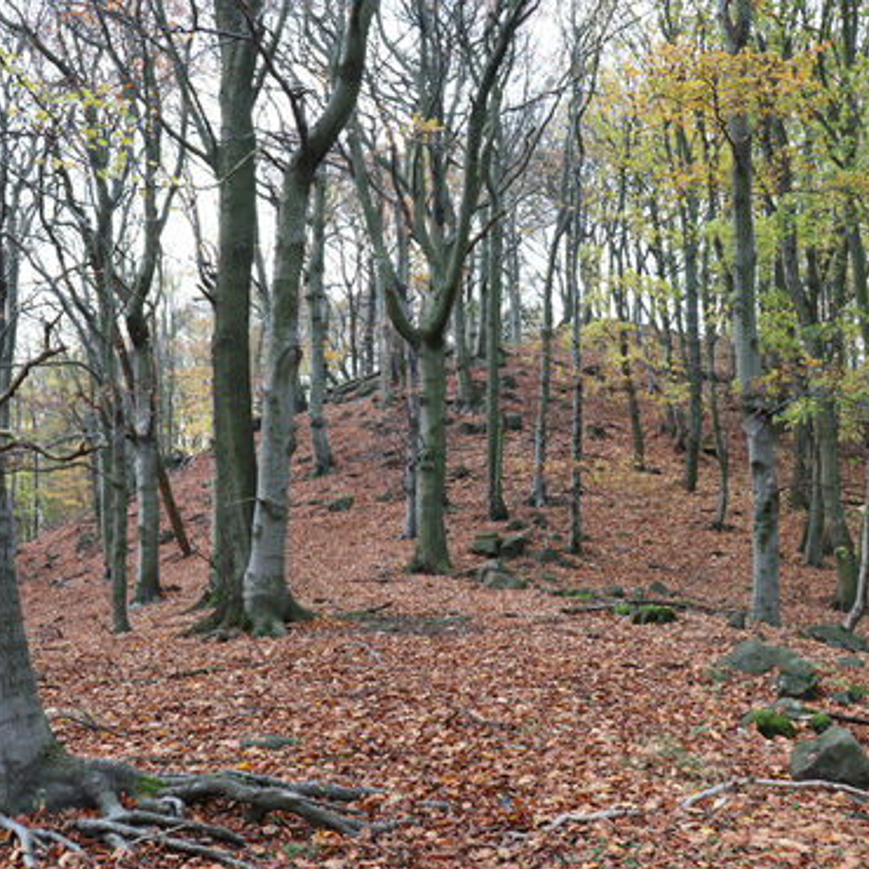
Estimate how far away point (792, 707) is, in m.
6.125
